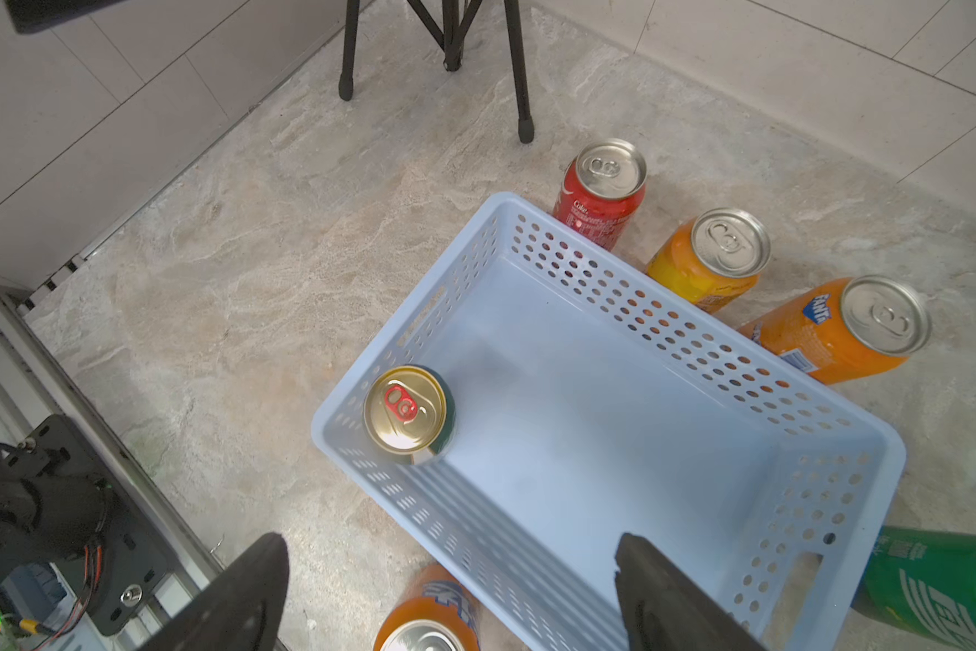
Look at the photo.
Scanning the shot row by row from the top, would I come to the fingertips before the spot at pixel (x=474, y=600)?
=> Yes.
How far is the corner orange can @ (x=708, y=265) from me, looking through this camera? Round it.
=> Around 0.27 metres.
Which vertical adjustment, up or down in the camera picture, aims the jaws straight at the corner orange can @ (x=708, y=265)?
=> Needs to go up.
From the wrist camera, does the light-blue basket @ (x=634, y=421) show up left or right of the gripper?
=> For the light-blue basket, it's right.
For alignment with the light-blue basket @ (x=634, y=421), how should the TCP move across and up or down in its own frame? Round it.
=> The alignment correction needed for the light-blue basket @ (x=634, y=421) in the gripper frame is 0.17 metres right and 0.13 metres down.
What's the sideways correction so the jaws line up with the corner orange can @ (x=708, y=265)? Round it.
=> 0.18 metres right to line up with the corner orange can @ (x=708, y=265).
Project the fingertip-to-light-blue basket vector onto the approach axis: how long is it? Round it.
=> About 0.21 metres along the axis.
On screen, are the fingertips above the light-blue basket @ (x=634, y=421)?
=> No.
